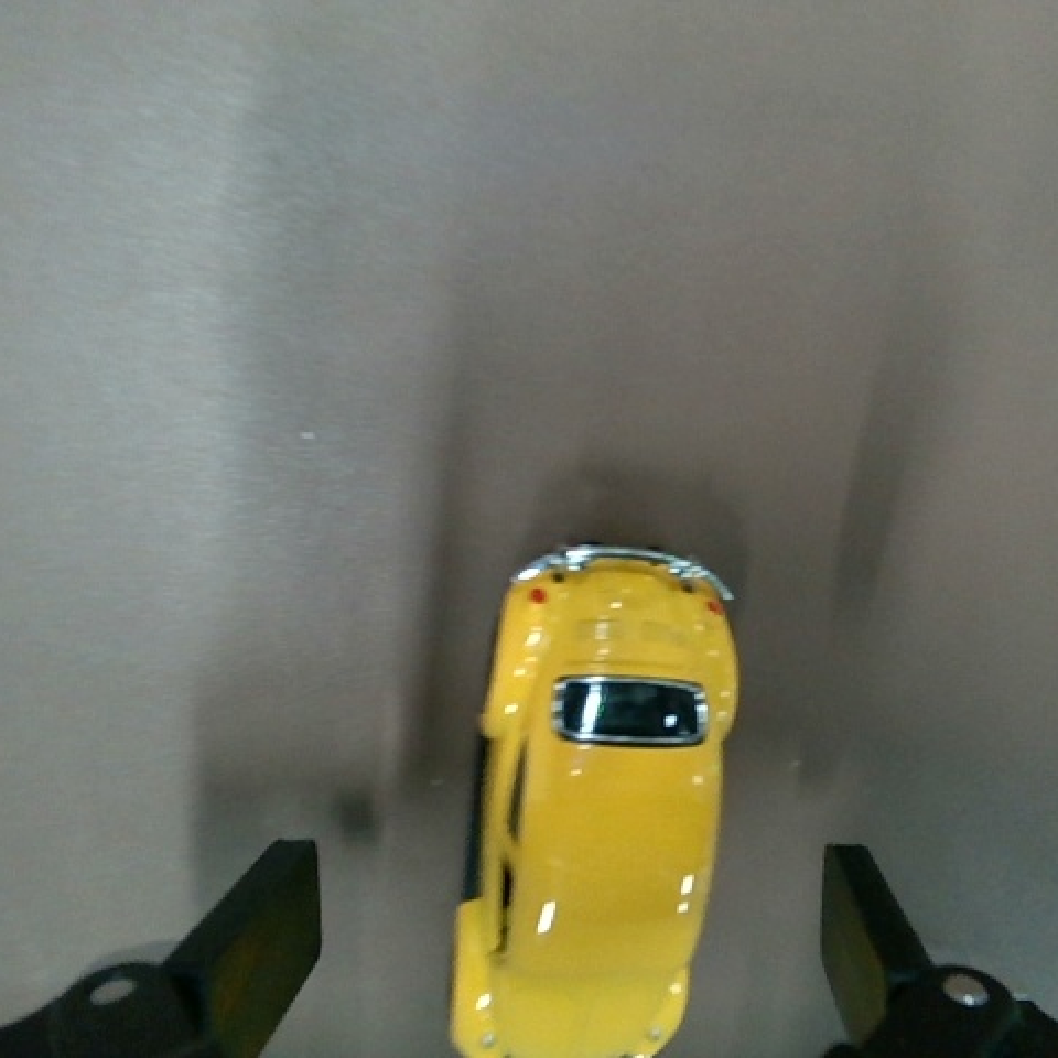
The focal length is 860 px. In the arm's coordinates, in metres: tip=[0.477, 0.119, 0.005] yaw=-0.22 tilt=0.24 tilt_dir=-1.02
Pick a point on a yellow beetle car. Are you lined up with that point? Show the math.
Yellow beetle car: pixel (596, 805)
Spot straight below the gripper: (574, 861)
Error right in the picture ≈ 0.001 m
Error up in the picture ≈ 0.026 m
Picture right, in the arm's axes = (cos(yaw), sin(yaw)) = (cos(-0.22), sin(-0.22)) = (0.976, -0.218)
Picture up, in the arm's axes = (-sin(yaw), cos(yaw)) = (0.218, 0.976)
Move = error right × picture right + error up × picture up = 0.001 × (0.976, -0.218) + 0.026 × (0.218, 0.976) = (0.007, 0.025) m
Goal = tip + move = (0.477, 0.119) + (0.007, 0.025) = (0.484, 0.144) m
Distance to move = √(0.007² + 0.025²) = 0.026 m
Lined up (within 0.02 m)? 0.026 ≥ 0.02, so no
